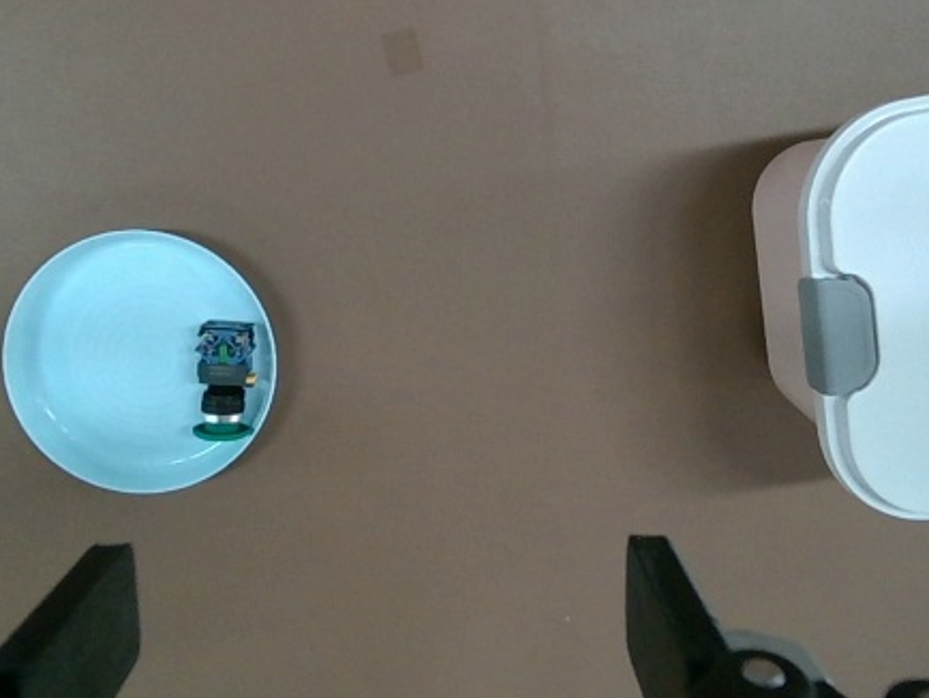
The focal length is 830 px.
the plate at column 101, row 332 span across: 0.185 m
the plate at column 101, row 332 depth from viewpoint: 0.580 m
